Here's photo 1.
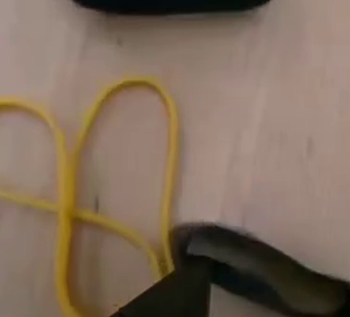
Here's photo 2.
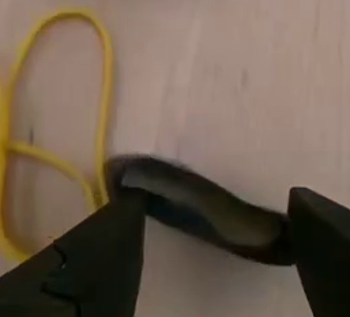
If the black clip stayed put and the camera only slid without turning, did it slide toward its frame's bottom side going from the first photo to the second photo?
Yes.

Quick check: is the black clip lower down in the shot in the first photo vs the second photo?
Yes.

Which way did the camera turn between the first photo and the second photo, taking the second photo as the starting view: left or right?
Left.

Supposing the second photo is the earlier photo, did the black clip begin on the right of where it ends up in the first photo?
No.

